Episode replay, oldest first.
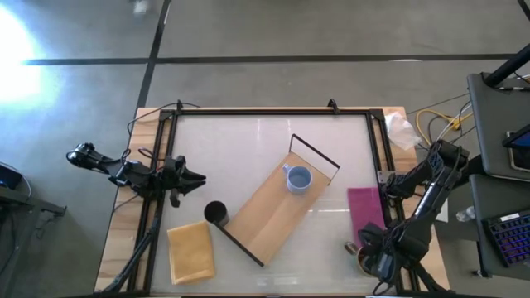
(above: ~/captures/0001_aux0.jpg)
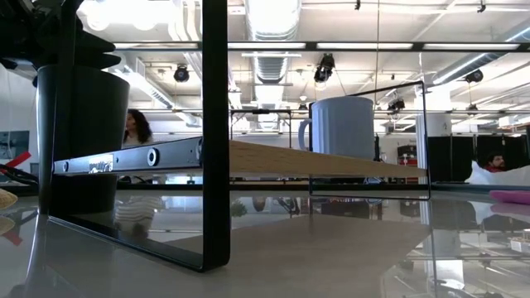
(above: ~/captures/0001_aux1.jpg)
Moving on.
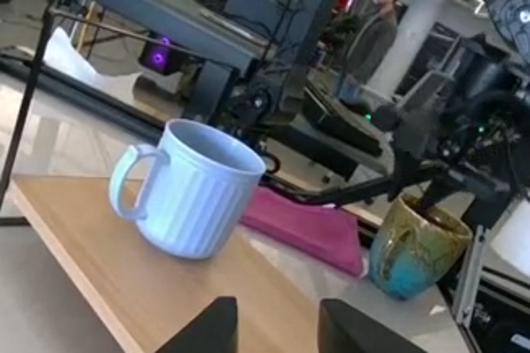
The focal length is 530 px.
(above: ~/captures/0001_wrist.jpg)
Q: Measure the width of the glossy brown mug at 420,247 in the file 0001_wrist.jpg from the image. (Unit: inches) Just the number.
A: 4
